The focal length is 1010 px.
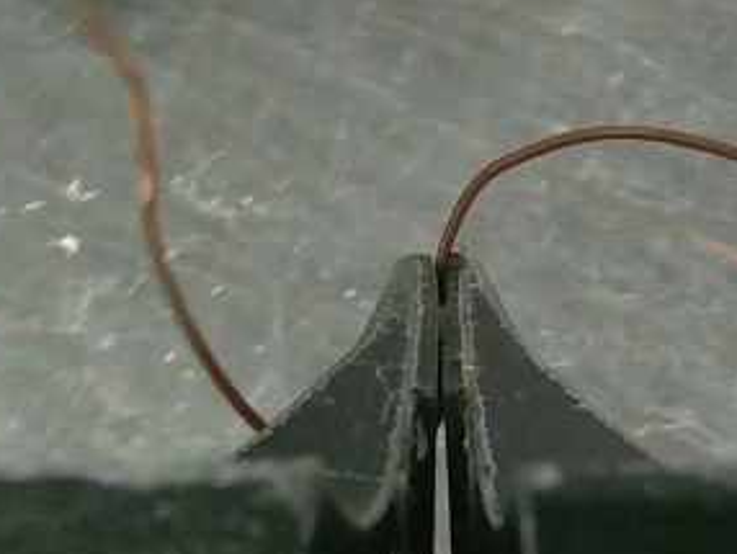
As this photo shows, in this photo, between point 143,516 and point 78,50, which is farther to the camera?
point 78,50

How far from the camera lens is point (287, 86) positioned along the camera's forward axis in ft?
1.531

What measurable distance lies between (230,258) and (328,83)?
0.321ft

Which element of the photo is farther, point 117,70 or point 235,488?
point 117,70

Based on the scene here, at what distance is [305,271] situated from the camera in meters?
0.435

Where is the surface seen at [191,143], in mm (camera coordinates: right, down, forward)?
(-78, -60, 451)

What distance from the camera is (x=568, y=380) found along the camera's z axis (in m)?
0.430

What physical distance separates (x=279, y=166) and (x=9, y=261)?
0.118m

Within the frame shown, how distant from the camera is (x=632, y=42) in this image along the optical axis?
19.64 inches

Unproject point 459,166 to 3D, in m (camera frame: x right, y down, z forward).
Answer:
(0.042, -0.051, 0.462)

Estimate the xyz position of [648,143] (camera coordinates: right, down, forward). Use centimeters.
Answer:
(13.6, -6.5, 47.9)

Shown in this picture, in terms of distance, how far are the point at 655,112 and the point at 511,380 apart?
1.370 ft

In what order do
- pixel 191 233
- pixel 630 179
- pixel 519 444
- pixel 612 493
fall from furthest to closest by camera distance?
pixel 630 179 > pixel 191 233 > pixel 519 444 > pixel 612 493

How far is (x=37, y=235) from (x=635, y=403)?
260mm

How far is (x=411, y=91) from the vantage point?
473 millimetres

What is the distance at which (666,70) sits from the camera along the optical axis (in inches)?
19.50

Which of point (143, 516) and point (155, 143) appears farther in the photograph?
point (155, 143)

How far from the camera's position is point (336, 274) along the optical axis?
436 millimetres

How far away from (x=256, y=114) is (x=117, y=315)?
4.29 inches

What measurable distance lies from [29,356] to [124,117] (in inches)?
4.40

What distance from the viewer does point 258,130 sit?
0.456 meters

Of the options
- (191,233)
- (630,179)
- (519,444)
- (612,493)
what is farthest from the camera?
(630,179)

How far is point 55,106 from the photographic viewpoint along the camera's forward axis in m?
0.449
